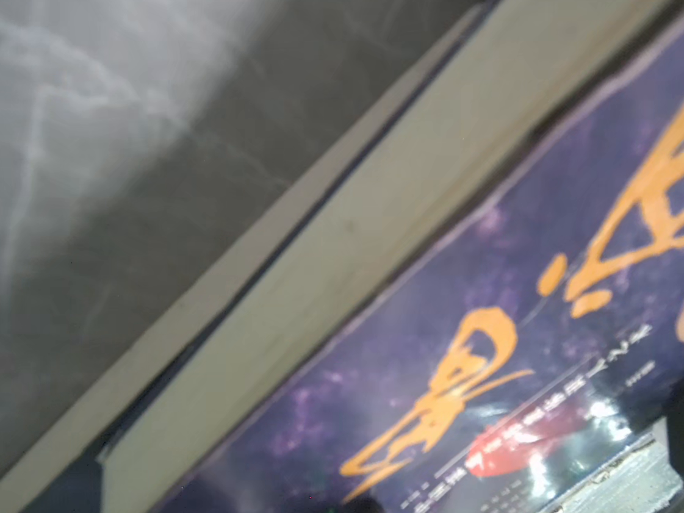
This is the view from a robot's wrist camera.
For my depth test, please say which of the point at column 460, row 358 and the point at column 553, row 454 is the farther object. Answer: The point at column 553, row 454 is farther.
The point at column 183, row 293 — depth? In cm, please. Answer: I'd estimate 6.4 centimeters.
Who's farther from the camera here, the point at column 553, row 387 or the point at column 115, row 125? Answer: The farther one is the point at column 553, row 387.
